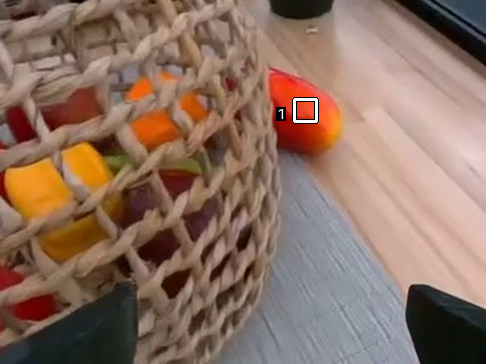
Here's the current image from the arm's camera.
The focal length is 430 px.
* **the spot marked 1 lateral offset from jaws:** Right 1.7 inches.
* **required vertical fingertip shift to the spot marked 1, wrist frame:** Up 0.7 inches.
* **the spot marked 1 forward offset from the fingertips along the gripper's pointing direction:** 10.3 inches.
